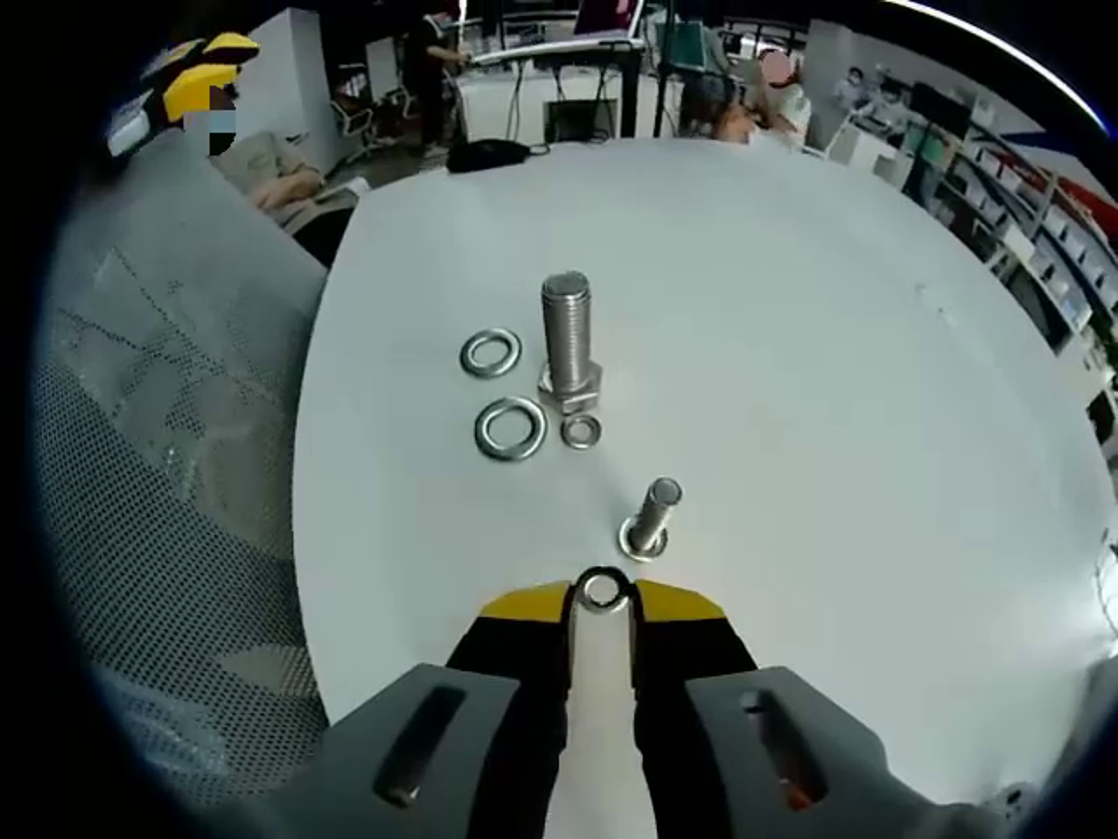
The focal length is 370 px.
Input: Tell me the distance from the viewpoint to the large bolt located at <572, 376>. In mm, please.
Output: about 168 millimetres
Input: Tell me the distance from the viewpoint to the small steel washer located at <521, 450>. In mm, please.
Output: about 171 millimetres
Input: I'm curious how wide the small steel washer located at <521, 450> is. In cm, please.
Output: about 3.6 centimetres
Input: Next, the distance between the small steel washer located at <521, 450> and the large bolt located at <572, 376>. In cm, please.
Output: about 4.2 centimetres
